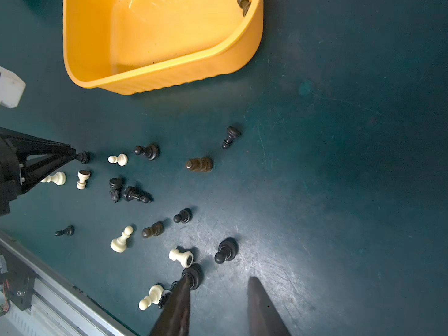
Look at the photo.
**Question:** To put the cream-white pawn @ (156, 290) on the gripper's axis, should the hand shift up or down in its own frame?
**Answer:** Down

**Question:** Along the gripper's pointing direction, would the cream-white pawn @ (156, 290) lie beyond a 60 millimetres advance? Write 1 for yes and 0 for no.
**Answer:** 1

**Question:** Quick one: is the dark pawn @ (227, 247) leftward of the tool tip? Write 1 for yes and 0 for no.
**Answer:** 0

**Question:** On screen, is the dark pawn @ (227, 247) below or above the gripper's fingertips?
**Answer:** Above

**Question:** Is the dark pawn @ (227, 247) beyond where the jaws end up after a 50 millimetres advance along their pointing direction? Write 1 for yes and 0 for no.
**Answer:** 1

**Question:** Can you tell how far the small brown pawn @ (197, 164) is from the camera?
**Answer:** Approximately 226 millimetres

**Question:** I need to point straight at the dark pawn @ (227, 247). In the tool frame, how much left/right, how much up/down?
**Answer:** Right 16 millimetres and down 84 millimetres

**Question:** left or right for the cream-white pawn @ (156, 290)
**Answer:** Left

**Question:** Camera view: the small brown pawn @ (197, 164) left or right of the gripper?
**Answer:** Left

